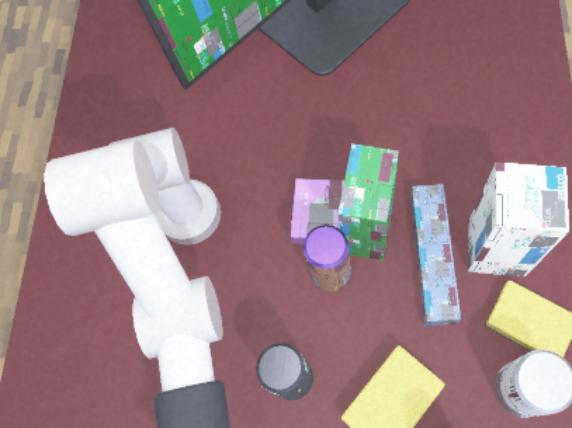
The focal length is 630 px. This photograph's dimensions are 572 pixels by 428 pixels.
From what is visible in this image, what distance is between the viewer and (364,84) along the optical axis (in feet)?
3.12

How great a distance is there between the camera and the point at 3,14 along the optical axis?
1932 mm

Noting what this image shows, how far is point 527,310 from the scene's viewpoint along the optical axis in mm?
785

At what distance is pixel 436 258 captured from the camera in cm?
81.4

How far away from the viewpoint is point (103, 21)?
1.04 meters

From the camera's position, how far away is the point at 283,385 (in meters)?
0.69

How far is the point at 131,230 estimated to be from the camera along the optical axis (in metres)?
0.55

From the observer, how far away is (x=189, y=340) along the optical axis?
63.5cm

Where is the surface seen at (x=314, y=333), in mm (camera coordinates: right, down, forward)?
(38, 156, 837)

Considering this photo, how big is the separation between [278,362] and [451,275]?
25.8cm

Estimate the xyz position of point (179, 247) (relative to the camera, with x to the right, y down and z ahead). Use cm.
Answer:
(-14.7, 4.6, 89.8)

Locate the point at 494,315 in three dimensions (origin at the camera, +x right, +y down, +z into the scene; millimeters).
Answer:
(262, 128, 789)

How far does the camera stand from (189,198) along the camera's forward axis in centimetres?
81.5
